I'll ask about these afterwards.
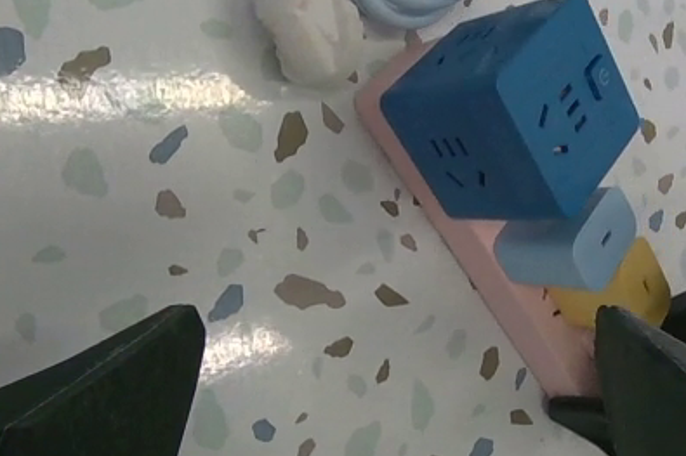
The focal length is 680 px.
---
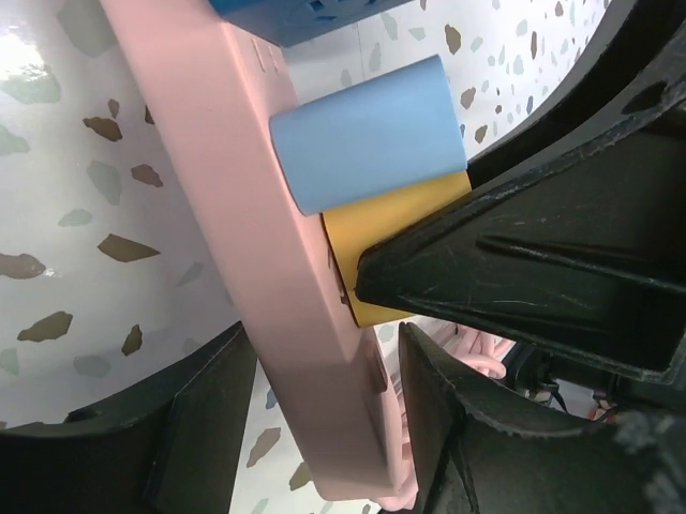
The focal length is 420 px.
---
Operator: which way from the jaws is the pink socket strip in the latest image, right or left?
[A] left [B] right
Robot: [A]
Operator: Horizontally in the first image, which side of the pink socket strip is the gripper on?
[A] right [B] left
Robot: [B]
